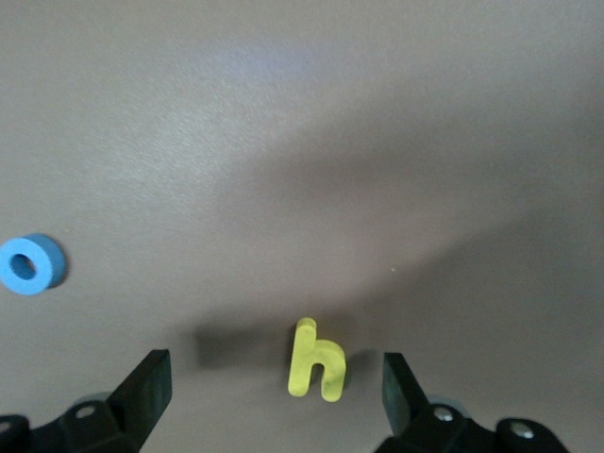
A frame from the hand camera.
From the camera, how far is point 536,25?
About 130 millimeters.

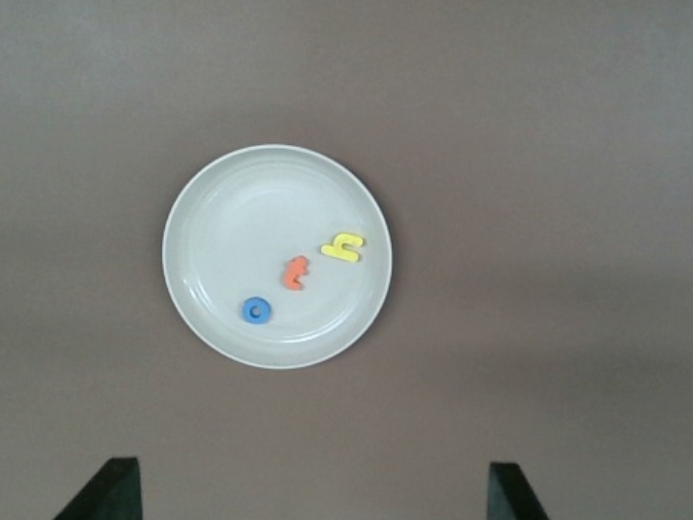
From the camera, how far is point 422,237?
About 531 millimeters.

